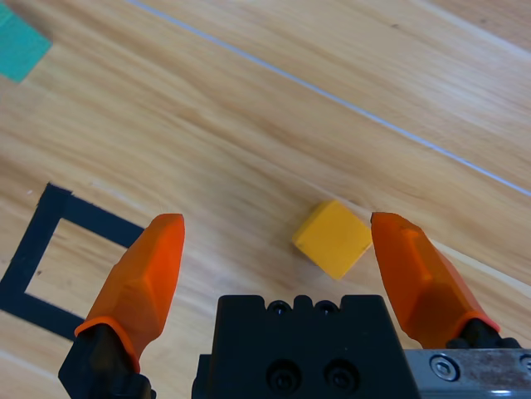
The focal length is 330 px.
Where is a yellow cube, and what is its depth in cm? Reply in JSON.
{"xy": [334, 238], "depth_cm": 21.0}
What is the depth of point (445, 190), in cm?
25.1
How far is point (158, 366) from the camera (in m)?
0.25
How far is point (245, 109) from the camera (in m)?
0.25
